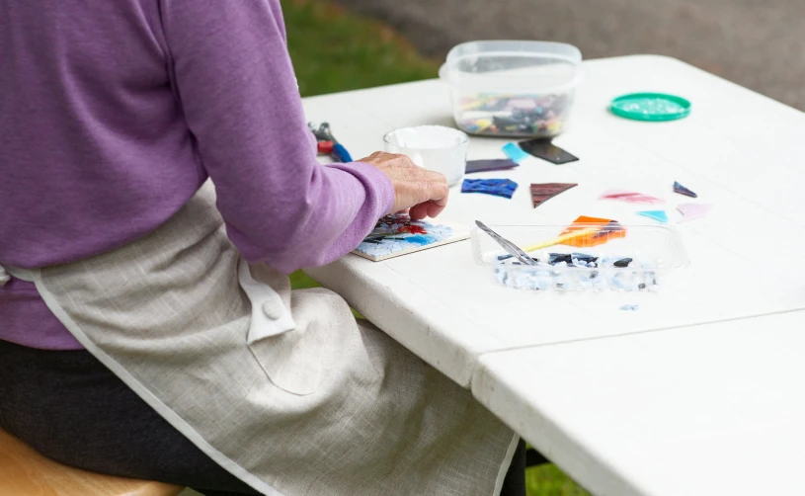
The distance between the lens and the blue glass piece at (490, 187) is 162 cm.
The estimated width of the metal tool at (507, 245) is 1 cm.
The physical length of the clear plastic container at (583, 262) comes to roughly 20 cm.
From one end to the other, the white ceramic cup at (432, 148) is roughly 9 cm.
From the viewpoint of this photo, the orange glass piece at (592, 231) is 150 cm away.
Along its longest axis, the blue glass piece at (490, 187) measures 6 cm.
